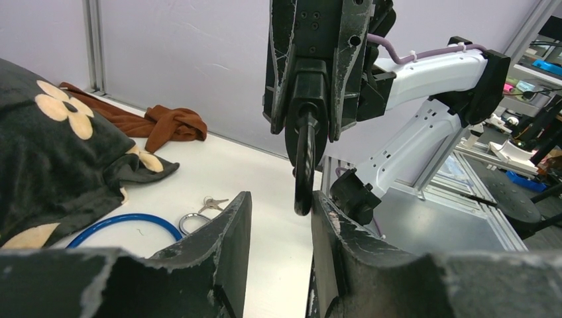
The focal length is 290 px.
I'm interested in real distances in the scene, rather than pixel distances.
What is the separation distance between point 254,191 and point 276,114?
1.621 feet

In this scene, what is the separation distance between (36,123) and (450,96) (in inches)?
24.98

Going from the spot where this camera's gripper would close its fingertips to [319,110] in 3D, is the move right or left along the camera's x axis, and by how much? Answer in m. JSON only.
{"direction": "right", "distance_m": 0.021}

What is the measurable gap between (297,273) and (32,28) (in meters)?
0.772

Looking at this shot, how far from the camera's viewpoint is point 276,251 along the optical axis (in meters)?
0.536

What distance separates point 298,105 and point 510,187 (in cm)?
160.2

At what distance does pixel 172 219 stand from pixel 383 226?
46.8 centimetres

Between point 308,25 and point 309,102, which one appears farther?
point 308,25

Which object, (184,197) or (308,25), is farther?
(184,197)

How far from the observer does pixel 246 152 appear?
769 millimetres

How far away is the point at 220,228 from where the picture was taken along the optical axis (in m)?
0.094

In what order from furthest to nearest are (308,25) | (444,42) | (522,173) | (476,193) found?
1. (522,173)
2. (476,193)
3. (444,42)
4. (308,25)

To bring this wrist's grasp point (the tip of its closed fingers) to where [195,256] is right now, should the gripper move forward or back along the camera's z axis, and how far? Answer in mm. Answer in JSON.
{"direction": "back", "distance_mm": 79}

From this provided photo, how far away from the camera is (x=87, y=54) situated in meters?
0.793

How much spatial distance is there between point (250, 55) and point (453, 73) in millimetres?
502

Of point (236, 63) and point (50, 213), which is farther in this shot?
point (236, 63)

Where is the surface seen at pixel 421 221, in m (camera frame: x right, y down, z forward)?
(0.352, 0.158, 0.735)

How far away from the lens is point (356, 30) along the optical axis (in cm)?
20.3

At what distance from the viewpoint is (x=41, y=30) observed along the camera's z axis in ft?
2.128

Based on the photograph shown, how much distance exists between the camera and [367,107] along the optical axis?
13.56 inches

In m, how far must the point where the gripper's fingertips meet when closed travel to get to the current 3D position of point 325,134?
0.046

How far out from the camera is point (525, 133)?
115.7 centimetres

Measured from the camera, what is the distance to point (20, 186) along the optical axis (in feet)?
1.261

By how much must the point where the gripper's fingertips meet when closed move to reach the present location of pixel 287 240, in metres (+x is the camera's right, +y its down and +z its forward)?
(0.005, 0.140, 0.414)

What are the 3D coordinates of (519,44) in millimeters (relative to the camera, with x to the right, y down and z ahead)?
(510, -254, 619)

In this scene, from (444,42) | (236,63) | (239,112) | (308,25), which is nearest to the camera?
(308,25)

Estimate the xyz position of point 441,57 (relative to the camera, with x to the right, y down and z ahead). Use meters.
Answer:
(0.220, -0.144, 0.401)
